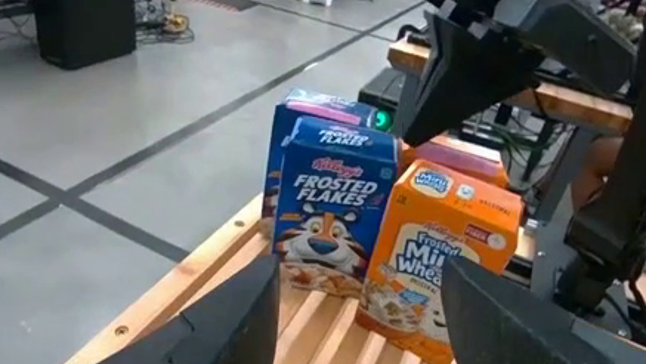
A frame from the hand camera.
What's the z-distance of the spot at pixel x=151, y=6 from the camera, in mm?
About 4092mm from the camera.
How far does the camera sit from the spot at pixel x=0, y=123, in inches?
The depth is 95.4in.
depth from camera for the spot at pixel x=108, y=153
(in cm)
Close to 235.0cm.
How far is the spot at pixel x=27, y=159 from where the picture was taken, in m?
Maybe 2.197m.
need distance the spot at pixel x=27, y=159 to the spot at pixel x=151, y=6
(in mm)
2346mm
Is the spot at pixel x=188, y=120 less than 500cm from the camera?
yes
